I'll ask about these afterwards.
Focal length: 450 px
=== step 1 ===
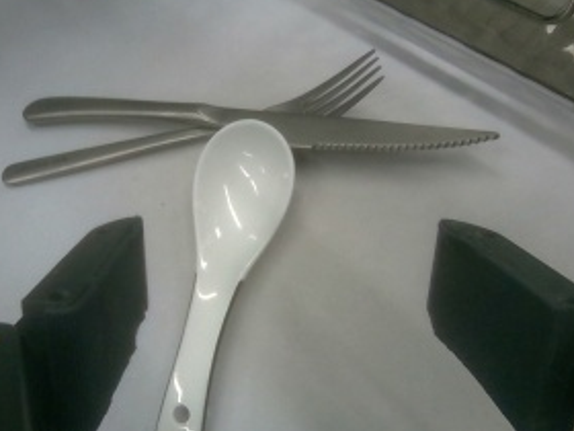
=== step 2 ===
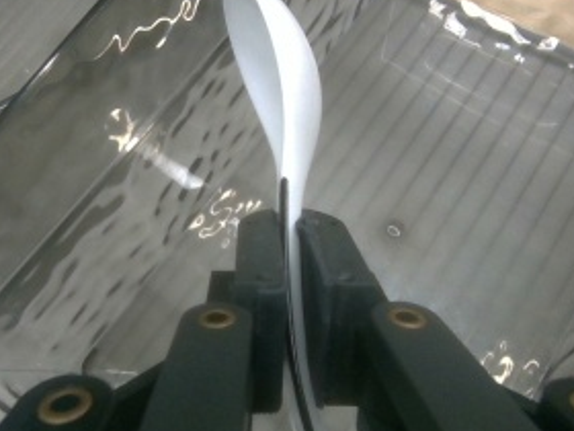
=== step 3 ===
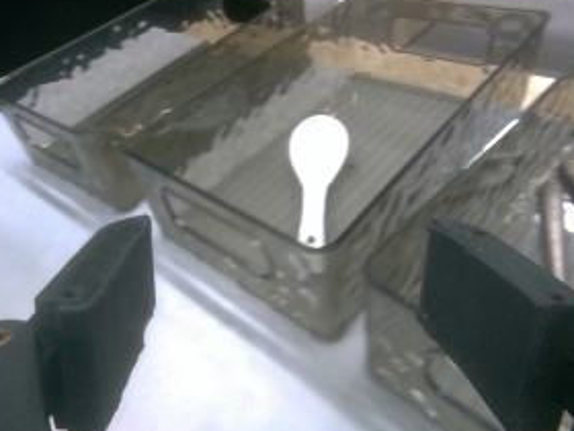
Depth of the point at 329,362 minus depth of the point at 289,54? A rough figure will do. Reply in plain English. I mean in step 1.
Something like -3 inches.
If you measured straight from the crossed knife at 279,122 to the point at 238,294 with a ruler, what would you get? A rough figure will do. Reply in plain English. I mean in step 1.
It's about 3 inches.
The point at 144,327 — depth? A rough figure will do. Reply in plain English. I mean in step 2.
It's 7 inches away.
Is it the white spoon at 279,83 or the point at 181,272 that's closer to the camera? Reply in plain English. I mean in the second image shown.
The white spoon at 279,83 is in front.
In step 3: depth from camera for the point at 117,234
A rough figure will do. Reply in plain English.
Looks like 3 inches.
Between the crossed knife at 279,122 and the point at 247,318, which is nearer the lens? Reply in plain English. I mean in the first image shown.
The closer one is the point at 247,318.
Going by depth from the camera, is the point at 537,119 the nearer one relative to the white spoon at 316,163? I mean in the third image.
Yes
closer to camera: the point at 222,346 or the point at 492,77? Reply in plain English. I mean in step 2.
the point at 222,346
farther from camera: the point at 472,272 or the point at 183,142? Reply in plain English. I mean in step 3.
I'd go with the point at 183,142.
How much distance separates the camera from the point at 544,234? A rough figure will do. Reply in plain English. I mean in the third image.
It's 11 inches away.
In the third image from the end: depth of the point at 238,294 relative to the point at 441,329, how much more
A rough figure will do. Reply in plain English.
The point at 238,294 sits 3 inches further back.
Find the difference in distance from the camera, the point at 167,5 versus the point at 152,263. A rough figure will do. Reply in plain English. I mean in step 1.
About 3 inches further away.
